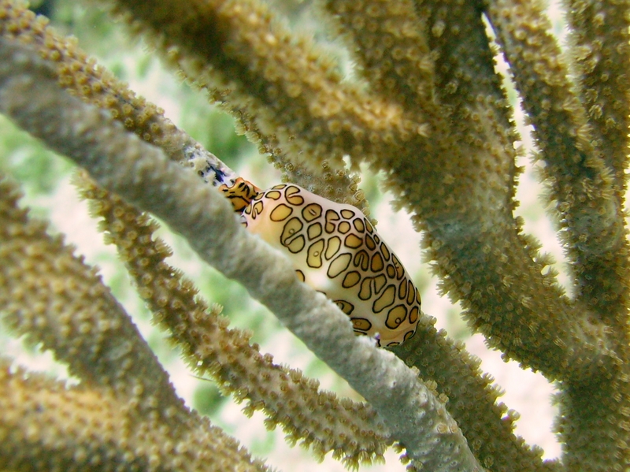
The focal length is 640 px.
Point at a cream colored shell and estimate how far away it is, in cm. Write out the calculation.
Pixel: (339, 259)
Endpoints: (262, 191), (415, 328)
Size in pixels = √((415 − 262)² + (328 − 191)²) = 205 px
True size ≈ 2.5 cm
Depth = focal length × true size / size in pixels = 640 × 2.5 / 205 = 7.8 cm
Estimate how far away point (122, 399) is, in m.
0.06
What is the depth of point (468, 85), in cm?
6.8
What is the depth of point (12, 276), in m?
0.06
